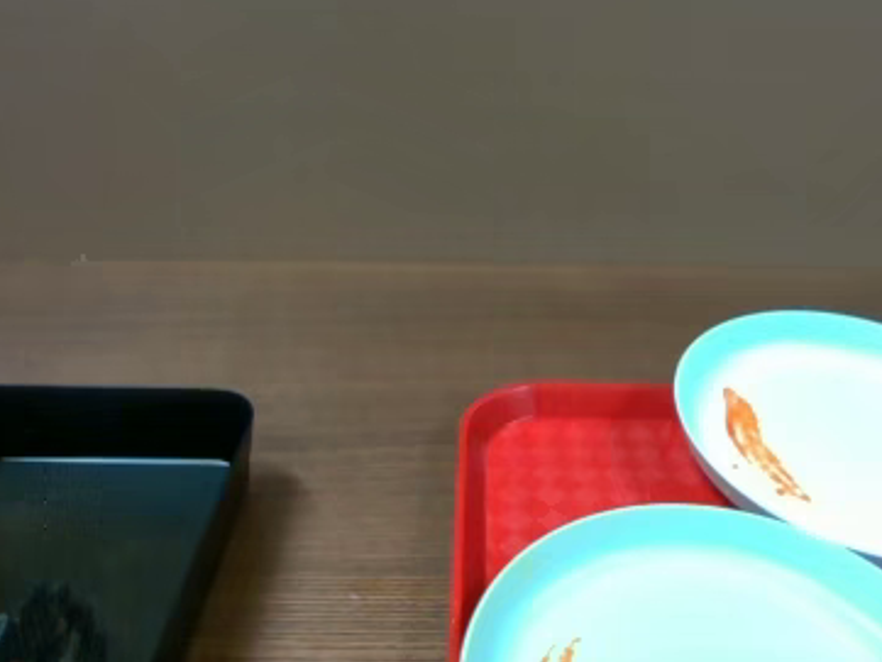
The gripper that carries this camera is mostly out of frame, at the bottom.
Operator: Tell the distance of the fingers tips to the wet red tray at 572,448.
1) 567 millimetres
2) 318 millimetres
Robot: 2) 318 millimetres
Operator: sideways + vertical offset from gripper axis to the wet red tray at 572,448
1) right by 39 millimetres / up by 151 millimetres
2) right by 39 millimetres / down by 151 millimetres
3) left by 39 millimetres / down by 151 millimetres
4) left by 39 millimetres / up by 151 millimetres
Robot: 2) right by 39 millimetres / down by 151 millimetres
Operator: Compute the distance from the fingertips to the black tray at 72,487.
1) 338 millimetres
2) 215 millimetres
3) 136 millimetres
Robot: 1) 338 millimetres
